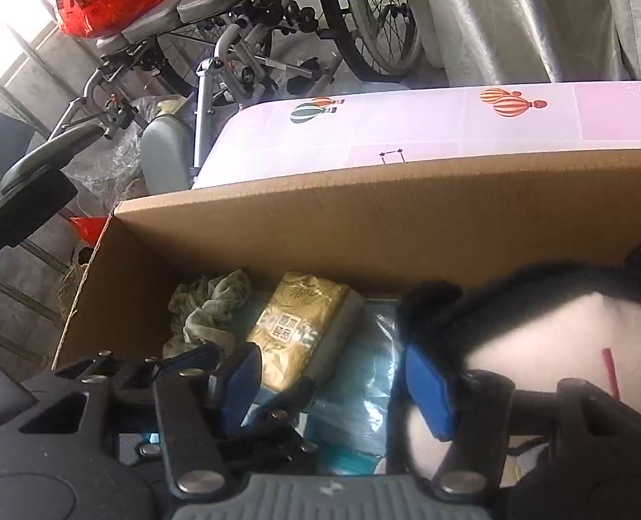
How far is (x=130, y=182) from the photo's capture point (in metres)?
1.168

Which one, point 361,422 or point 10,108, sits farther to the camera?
point 10,108

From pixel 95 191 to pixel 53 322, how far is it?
53.3cm

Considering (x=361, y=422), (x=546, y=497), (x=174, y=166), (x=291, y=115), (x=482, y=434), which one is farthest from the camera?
(x=174, y=166)

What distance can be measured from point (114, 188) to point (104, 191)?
0.111ft

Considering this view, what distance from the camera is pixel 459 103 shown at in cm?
42.0

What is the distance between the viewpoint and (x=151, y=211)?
28.4 cm

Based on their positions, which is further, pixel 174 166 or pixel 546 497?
pixel 174 166

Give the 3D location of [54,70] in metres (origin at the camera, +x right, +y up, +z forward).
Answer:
(-0.948, 0.669, 1.268)

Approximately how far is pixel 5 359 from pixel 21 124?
30.84 inches

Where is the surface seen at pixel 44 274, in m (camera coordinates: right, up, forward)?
(-1.005, -0.052, 1.394)

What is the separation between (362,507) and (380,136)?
1.375ft

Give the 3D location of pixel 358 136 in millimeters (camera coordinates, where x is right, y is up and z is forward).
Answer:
(39, 129, 452)

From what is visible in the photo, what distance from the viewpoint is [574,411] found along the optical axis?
0.262 ft

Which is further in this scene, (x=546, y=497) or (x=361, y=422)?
(x=361, y=422)

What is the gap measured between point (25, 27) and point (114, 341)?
4.938 feet

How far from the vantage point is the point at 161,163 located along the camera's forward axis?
2.714ft

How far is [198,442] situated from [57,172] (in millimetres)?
948

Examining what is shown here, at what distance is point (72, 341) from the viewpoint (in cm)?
27.1

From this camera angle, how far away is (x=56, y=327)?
1.313m

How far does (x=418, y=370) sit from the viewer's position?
11.6 cm

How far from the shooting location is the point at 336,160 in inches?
17.62

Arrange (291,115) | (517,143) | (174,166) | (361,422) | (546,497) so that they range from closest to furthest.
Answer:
(546,497)
(361,422)
(517,143)
(291,115)
(174,166)
